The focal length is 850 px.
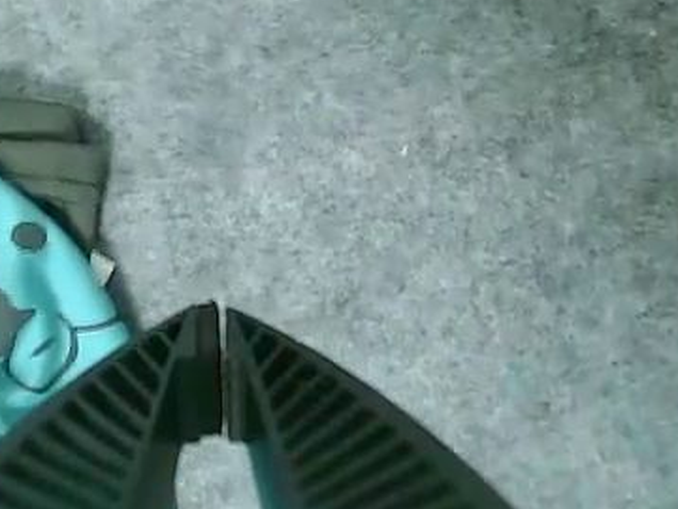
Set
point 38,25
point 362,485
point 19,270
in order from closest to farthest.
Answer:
point 362,485, point 19,270, point 38,25

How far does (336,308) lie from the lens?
26.4 cm

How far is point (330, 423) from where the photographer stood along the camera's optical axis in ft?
0.34

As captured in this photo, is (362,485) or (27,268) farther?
(27,268)

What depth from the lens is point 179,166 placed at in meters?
0.26

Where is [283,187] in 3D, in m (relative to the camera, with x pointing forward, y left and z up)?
(0.261, 0.017, 0.021)

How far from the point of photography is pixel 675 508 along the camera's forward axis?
0.848 feet

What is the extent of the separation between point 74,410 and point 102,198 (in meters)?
0.17

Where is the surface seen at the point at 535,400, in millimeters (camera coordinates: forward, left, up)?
(260, -57, -42)

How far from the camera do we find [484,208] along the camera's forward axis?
254 millimetres

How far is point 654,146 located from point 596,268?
0.125 ft

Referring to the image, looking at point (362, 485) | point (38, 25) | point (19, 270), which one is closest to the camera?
point (362, 485)

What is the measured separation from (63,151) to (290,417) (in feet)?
0.57

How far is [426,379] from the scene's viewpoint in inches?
10.36

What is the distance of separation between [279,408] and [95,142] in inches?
7.11

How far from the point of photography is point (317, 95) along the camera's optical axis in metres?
0.26

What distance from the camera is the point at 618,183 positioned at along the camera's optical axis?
0.25m

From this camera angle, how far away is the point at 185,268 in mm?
268

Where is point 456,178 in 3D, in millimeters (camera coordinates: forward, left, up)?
(254, -35, 23)

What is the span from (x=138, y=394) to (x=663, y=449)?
19.3 cm

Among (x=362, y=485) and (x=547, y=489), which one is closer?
(x=362, y=485)

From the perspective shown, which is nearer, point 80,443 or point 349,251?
point 80,443

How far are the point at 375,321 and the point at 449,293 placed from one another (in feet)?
0.08
